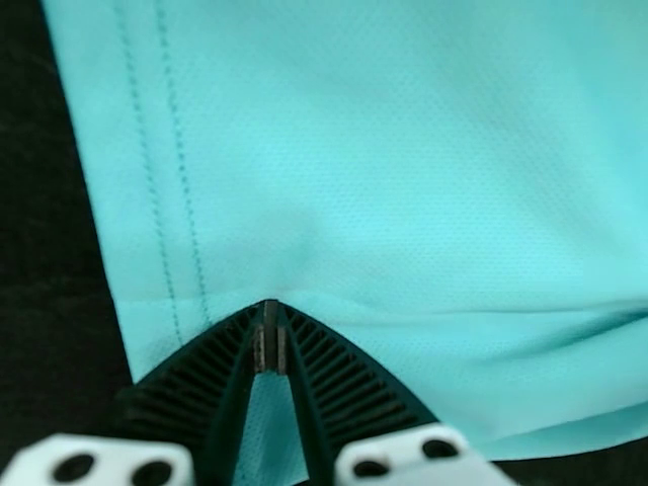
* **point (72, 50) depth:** 10.3 cm
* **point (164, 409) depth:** 8.3 cm
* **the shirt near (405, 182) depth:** 11.8 cm
